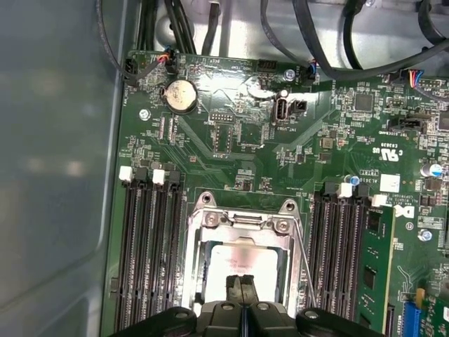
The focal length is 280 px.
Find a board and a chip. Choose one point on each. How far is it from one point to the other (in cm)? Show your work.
Board: at (228, 149), depth ≈ 18.9 cm
Chip: at (363, 101), depth ≈ 18.9 cm
Gap across the image ≈ 9.8 cm
Depth gap = 18.9 − 18.9 = 0.0 cm
Distance = √(gap across the image² + depth gap²) = √(9.8² + 0.0²) = 9.8 cm
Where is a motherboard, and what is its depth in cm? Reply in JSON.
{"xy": [251, 159], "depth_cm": 18.8}
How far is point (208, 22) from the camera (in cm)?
20.6
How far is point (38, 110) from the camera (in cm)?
11.1
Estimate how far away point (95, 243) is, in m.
0.174
